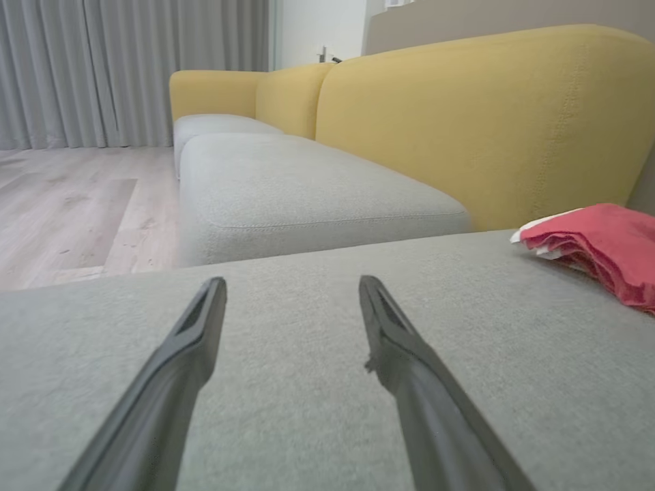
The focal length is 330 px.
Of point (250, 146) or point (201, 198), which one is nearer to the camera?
point (201, 198)

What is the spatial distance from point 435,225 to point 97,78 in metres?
3.363

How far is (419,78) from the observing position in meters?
0.922

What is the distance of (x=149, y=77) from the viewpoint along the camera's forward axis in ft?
9.575

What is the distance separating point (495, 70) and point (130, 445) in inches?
33.92

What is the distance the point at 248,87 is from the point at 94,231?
1.758 m

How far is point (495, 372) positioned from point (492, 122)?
2.168 ft

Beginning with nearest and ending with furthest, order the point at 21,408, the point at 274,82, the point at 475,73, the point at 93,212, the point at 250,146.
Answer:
the point at 21,408 → the point at 475,73 → the point at 250,146 → the point at 93,212 → the point at 274,82

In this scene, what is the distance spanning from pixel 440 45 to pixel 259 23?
9.494ft

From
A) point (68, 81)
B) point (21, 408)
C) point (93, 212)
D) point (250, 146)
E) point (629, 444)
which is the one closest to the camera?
point (21, 408)

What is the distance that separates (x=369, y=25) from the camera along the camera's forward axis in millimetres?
1693

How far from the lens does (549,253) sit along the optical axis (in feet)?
1.187

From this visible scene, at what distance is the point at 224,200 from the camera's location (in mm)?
576

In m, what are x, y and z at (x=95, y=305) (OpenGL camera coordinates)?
(-0.170, -0.044, -0.225)

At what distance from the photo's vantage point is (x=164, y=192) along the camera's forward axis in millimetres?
1763

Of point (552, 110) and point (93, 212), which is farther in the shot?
point (93, 212)

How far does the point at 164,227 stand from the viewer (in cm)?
131.7

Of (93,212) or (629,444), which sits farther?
(93,212)

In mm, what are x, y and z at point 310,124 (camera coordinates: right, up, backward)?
(-82, 580, -1633)

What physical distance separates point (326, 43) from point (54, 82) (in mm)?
2372

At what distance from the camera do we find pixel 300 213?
0.559m

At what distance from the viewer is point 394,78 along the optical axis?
3.346 ft

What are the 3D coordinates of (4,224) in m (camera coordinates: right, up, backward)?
(-1.319, 0.090, -1.207)
